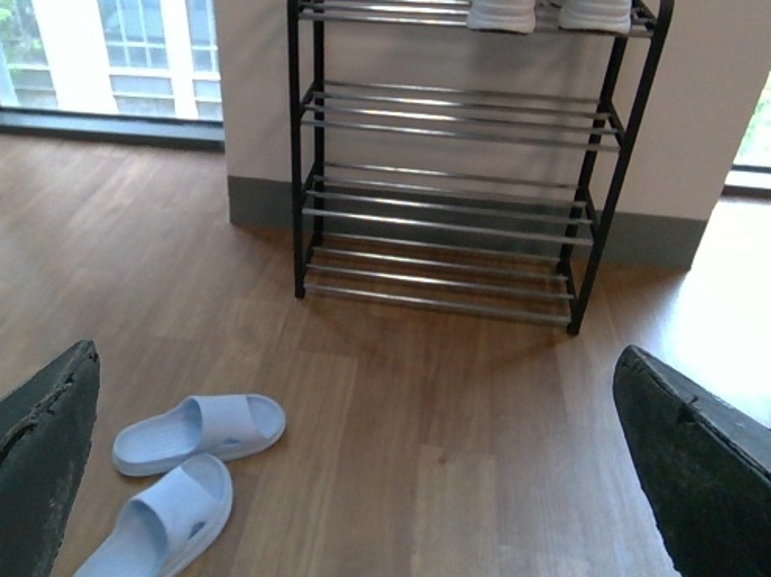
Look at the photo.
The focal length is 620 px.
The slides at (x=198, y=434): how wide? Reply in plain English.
The span of the slides at (x=198, y=434) from edge to edge is 7.5 cm.
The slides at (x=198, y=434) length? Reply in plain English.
The true length of the slides at (x=198, y=434), not its pixel size, is 23.2 cm.
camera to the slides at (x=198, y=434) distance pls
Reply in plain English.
The range from the camera to the slides at (x=198, y=434) is 82.1 cm.
